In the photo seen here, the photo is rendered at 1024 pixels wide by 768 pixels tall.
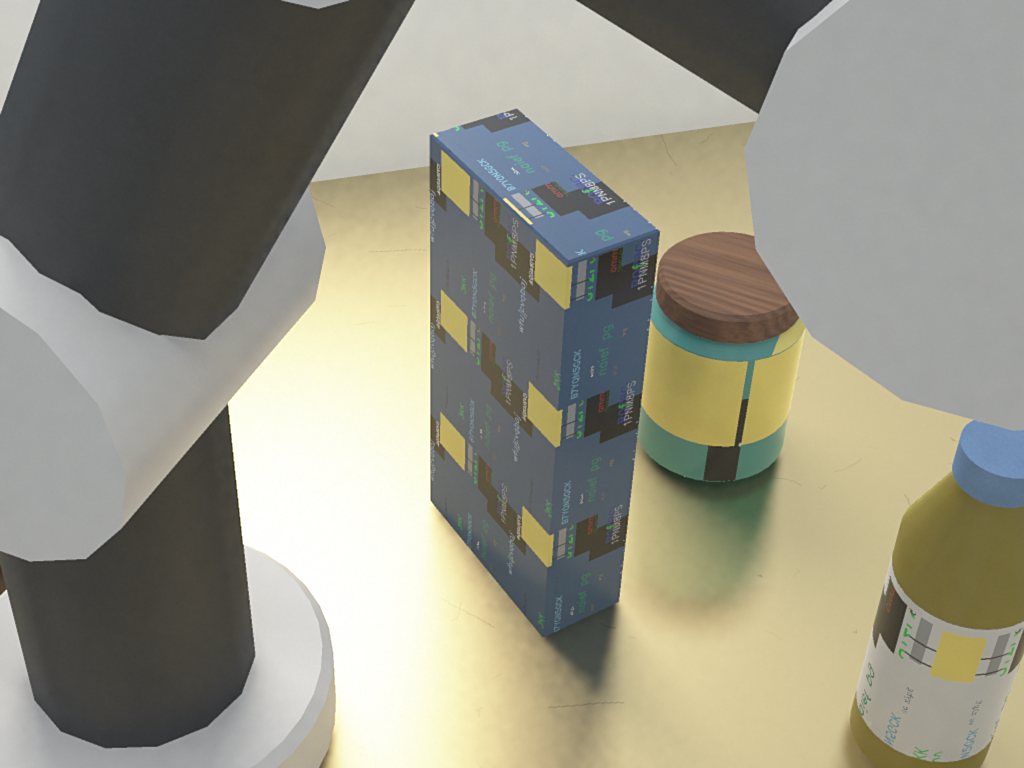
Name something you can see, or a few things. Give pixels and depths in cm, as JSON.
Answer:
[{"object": "box", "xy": [535, 362], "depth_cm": 57.7}]

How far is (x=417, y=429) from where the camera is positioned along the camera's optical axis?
2.446 feet

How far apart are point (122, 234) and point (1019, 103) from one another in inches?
8.64

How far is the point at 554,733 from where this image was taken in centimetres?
61.9

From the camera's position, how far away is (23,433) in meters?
0.442

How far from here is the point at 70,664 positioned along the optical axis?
1.770 ft

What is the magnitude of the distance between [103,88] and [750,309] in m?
0.348

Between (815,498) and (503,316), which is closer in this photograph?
(503,316)

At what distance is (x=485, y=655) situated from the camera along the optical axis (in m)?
0.646

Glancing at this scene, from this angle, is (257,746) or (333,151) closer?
(257,746)

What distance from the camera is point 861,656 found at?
0.652 m

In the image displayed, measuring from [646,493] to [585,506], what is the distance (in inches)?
4.19

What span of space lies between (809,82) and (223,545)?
292mm

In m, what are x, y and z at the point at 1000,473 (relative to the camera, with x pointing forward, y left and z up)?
(0.520, -0.155, -0.028)

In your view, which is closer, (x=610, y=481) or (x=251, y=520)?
(x=610, y=481)

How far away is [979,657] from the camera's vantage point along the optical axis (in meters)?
0.558

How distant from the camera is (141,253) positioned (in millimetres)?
412

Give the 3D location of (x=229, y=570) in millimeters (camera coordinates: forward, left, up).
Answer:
(545, 94, -62)
